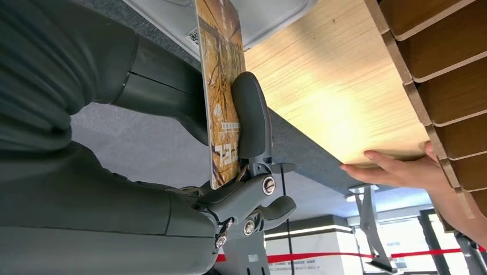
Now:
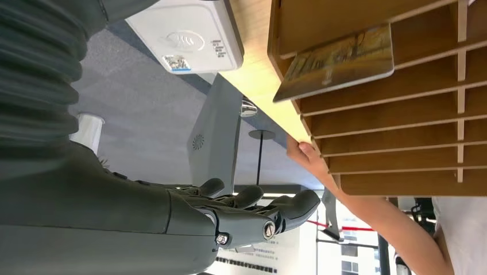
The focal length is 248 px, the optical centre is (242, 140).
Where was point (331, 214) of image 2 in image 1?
[374, 241]
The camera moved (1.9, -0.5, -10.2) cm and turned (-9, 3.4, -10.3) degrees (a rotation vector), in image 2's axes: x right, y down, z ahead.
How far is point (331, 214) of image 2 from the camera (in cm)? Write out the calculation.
Same point in image 1: (374, 241)
Lens distortion: small
Without the rotation = (374, 241) rotated by (9, -3.4, 10.3) degrees = (334, 215)
Disparity in x = 334 - 331 = 3 px, too small to triangulate
Depth: about 354.9 cm
